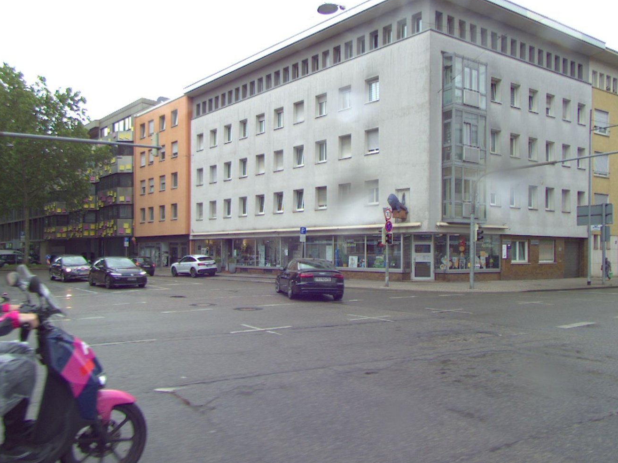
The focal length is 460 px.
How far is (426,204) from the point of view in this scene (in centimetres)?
2554

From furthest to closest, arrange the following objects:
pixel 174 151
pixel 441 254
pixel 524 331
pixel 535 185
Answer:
pixel 174 151
pixel 535 185
pixel 441 254
pixel 524 331

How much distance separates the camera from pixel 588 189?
35397 mm

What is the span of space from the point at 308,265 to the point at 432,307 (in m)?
4.34

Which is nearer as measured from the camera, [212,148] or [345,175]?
[345,175]

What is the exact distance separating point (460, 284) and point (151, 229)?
31.9 meters

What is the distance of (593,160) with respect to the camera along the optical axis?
118ft

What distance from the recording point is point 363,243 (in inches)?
1127

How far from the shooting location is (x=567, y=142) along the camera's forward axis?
110 ft

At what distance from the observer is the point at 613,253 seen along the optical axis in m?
38.8

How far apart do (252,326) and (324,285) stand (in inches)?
251

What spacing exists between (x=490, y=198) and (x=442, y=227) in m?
4.66

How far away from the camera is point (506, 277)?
1102 inches

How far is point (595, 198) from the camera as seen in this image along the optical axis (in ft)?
119

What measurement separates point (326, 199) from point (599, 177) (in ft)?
69.2

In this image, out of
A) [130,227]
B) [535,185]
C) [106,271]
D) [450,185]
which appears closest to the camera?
[106,271]

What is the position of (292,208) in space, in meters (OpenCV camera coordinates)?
(-1.24, -1.55, 32.40)

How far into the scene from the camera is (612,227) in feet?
122

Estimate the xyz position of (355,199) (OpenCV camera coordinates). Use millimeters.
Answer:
(2806, -1832, 28690)

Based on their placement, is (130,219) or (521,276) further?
(130,219)

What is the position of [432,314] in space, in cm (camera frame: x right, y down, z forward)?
(290, 189, 1120)

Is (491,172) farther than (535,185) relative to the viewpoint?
No

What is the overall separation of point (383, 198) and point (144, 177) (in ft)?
94.0
